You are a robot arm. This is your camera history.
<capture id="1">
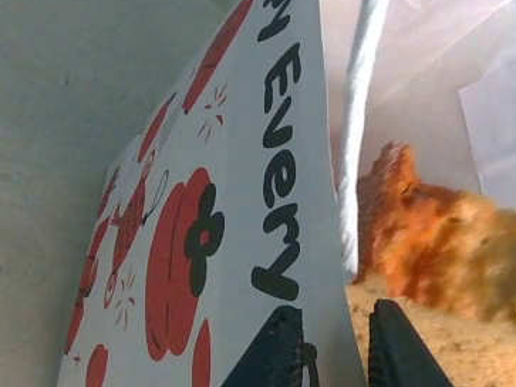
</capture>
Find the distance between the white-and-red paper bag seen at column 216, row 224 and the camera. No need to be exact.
About 0.16 m.
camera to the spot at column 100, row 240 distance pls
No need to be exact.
About 0.30 m.
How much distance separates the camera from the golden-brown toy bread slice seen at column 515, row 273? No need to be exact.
About 0.10 m.
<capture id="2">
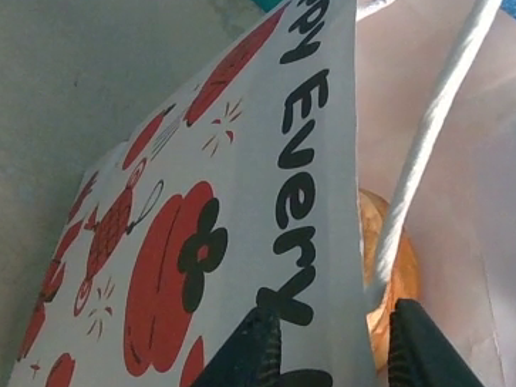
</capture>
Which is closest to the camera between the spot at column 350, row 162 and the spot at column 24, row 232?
The spot at column 350, row 162.
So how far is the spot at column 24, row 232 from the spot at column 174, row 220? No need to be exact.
About 0.19 m.
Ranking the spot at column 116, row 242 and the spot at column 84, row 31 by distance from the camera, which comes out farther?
The spot at column 84, row 31.
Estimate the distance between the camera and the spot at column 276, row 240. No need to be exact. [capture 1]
About 0.13 m.
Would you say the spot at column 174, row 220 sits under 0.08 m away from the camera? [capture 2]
Nope.
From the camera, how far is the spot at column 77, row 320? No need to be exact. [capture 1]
About 0.28 m.
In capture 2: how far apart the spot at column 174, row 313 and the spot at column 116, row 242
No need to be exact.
About 0.07 m.
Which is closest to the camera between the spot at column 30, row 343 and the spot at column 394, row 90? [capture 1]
The spot at column 394, row 90.
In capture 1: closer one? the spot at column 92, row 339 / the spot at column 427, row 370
The spot at column 427, row 370.
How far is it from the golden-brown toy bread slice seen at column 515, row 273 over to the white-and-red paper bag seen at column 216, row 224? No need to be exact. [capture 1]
About 0.08 m.
